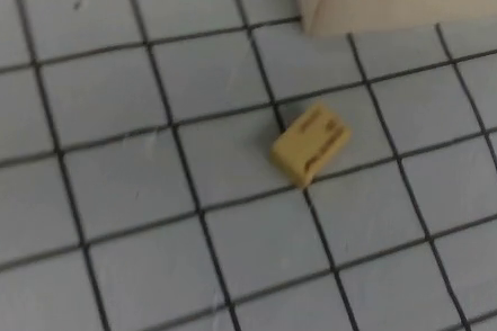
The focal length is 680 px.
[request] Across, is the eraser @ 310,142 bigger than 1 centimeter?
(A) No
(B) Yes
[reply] (B)
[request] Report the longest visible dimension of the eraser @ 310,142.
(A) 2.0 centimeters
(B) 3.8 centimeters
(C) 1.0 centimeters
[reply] (B)
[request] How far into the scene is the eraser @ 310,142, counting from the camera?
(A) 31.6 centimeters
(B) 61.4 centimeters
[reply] (A)
